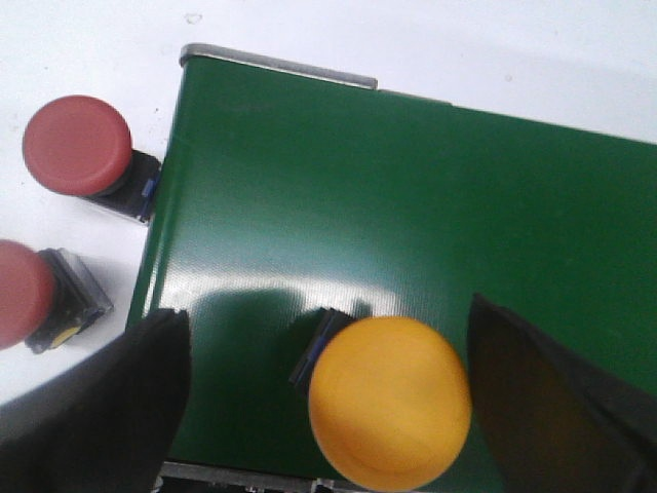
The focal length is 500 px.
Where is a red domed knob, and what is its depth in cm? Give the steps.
Pixel: (76, 139)
Endpoints: (23, 145), (130, 145)
Span in the image = 130 - 23 = 107 px
Actual span ~ 3.8 cm
Distance from the camera = focal length * actual span / span in the image = 500 * 3.8 / 107 = 17.8 cm
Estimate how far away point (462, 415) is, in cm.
12.1
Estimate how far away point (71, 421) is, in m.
0.07
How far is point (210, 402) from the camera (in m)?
0.18
